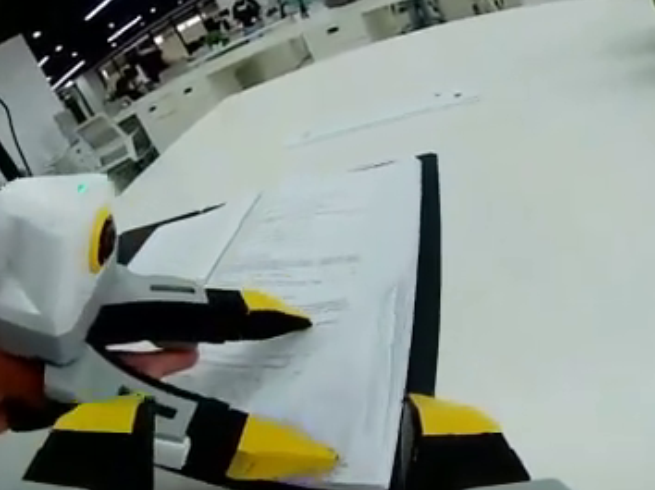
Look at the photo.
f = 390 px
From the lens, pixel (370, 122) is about 51.1 centimeters away.
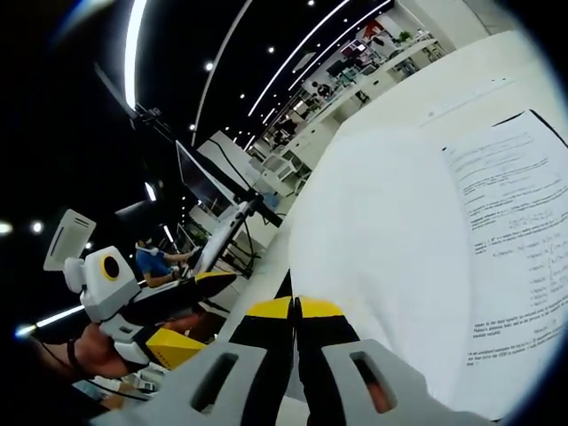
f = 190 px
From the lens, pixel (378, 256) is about 19.4 centimeters away.
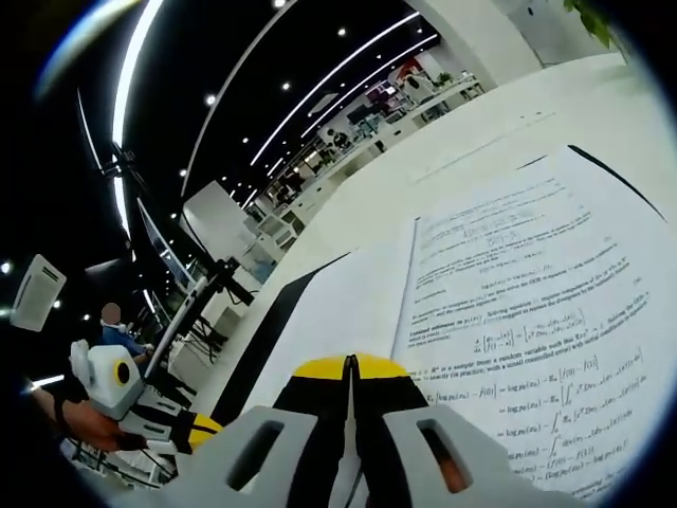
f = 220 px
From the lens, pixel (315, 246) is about 47.2 centimeters away.
